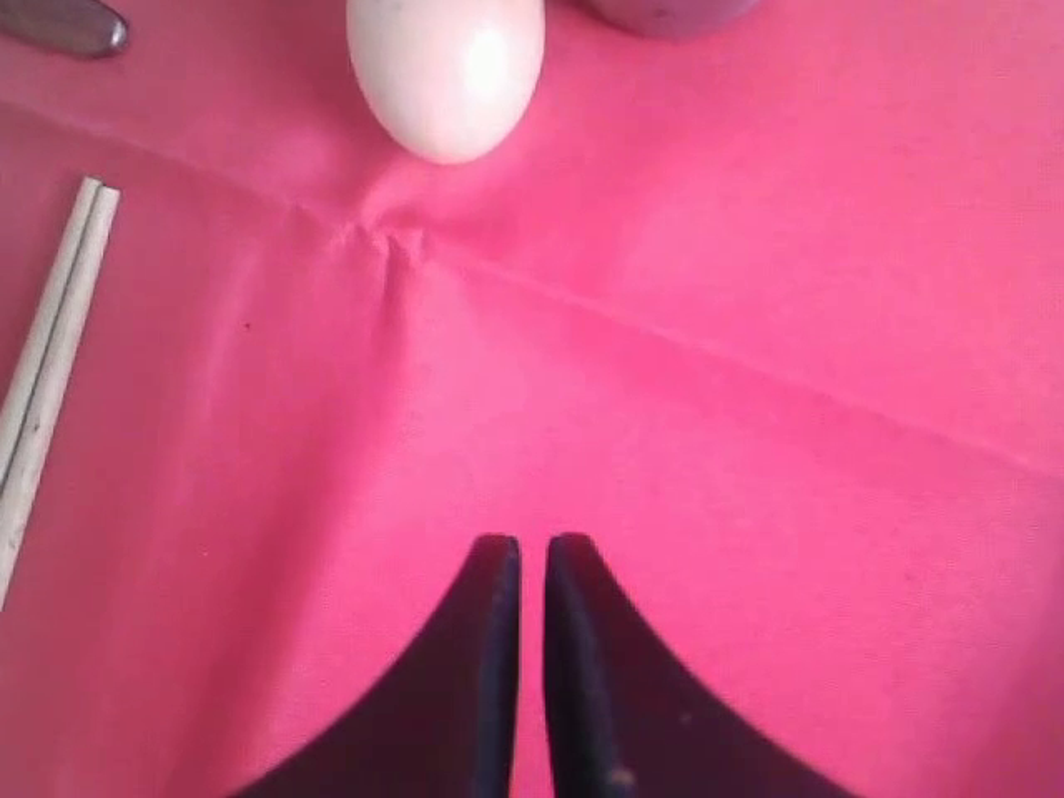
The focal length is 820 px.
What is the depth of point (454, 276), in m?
0.20
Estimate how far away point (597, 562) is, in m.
0.10
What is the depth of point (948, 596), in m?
0.19
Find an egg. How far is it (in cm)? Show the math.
Pixel: (444, 67)
Endpoints: (358, 81), (536, 81)
Size in pixels = 536 − 358 = 178 px
Actual size ≈ 3.8 cm
Depth = focal length × actual size / size in pixels = 820 × 3.8 / 178 = 17.5 cm
